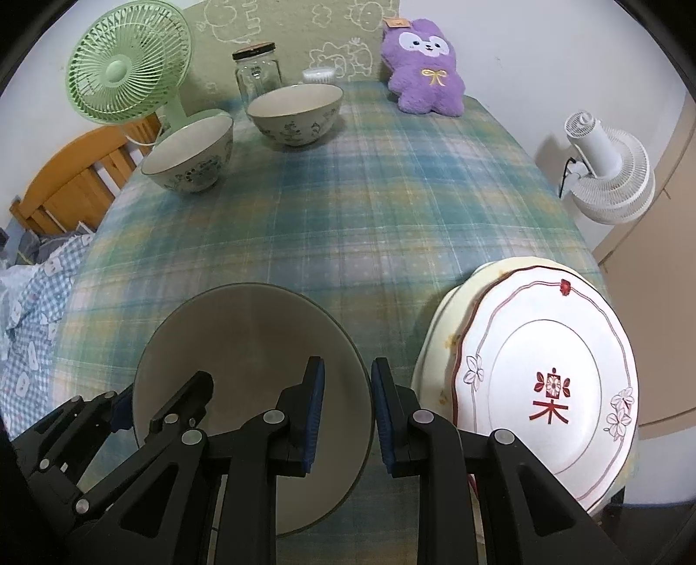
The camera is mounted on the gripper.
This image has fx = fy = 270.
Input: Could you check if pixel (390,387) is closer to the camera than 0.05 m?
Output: No.
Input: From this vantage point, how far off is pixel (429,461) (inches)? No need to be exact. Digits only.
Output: 2
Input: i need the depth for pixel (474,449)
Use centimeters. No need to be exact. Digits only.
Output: 7
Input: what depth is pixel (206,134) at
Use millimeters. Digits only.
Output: 274
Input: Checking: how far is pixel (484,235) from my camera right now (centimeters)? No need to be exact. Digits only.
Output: 24
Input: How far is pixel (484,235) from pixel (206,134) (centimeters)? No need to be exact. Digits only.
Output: 36
